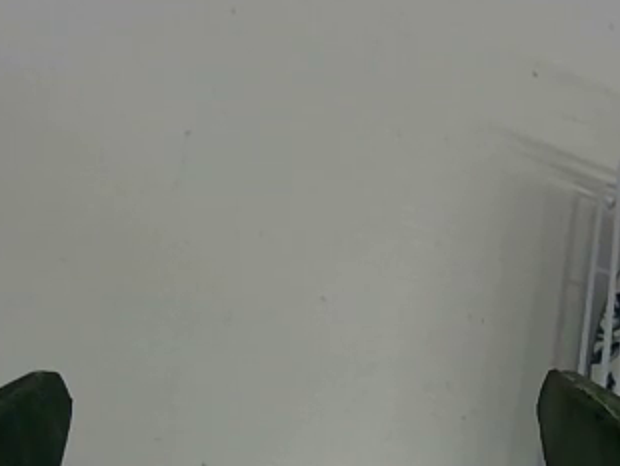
**Distance from point column 187, row 111 to point column 335, row 91? In centimeters, please. Answer in JSON.**
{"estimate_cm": 9.1}

**What's the as-the-crow-flies distance from point column 233, row 411 to point column 13, row 121? In centimeters, please. Answer in JSON.**
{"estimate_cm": 20.0}

**In this picture, how far from the camera is point column 13, row 121? In centimeters, please. Answer in JSON.**
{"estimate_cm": 43.7}

**How far apart, point to point, are point column 603, row 101 and point column 153, row 251? In centimeters, please. Answer in JSON.**
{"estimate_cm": 31.3}

